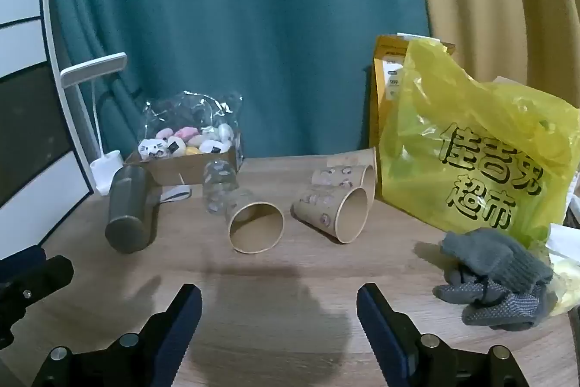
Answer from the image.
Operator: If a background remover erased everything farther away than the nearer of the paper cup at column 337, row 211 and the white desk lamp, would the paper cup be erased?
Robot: No
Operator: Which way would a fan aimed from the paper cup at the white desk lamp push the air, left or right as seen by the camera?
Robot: Left
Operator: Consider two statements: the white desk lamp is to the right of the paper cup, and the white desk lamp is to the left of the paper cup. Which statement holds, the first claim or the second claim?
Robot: The second claim
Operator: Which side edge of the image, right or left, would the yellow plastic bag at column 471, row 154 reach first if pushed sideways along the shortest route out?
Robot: Right
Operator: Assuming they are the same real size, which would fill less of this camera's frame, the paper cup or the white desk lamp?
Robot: The white desk lamp
